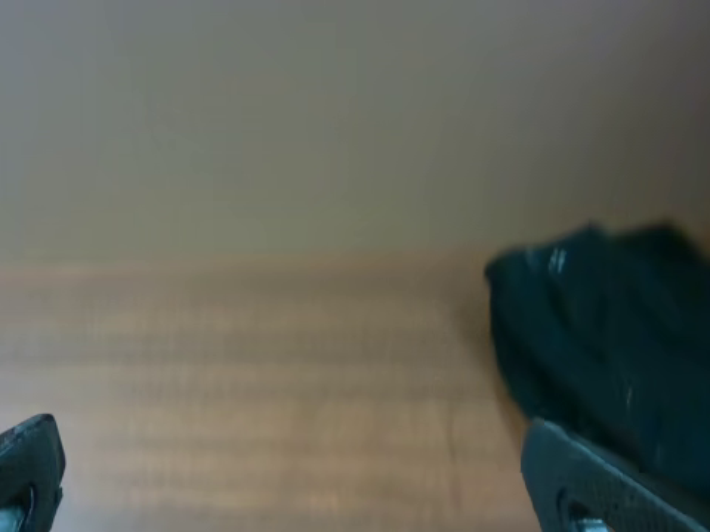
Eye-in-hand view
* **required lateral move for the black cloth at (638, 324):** right
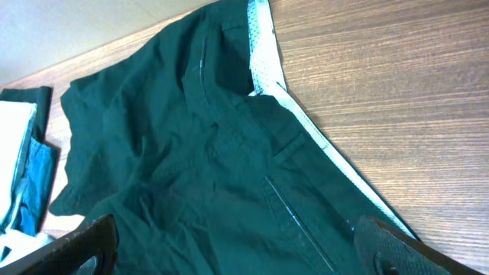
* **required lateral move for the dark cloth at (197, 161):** left
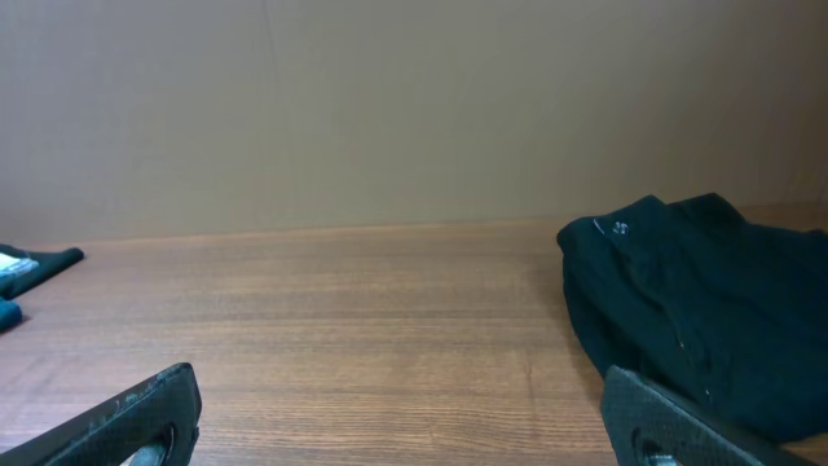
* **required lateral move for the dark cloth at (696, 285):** right
